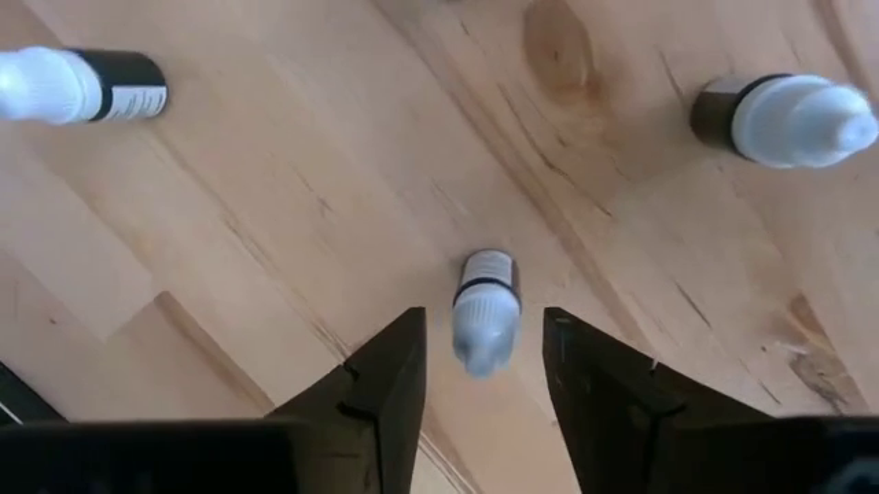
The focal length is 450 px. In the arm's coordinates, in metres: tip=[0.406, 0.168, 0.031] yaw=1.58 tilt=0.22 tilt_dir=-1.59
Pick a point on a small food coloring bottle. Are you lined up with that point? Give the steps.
Small food coloring bottle: at (484, 309)
Going straight down, the gripper lands at: (489, 323)
Error right in the image ≈ -0.002 m
Error up in the image ≈ 0.004 m
Image right, in the arm's axes = (cos(yaw), sin(yaw)) = (cos(1.58), sin(1.58)) = (-0.009, 1.000)
Image up, in the arm's axes = (-sin(yaw), cos(yaw)) = (-1.000, -0.009)
Move = error right × image right + error up × image up = -0.002 × (-0.009, 1.000) + 0.004 × (-1.000, -0.009) = (-0.004, -0.002) m
Target = tip + move = (0.406, 0.168) + (-0.004, -0.002) = (0.402, 0.166) m
Length of the move = √((-0.004)² + (-0.002)²) = 0.004 m
Lined up (within 0.02 m)? 0.004 < 0.02, so yes
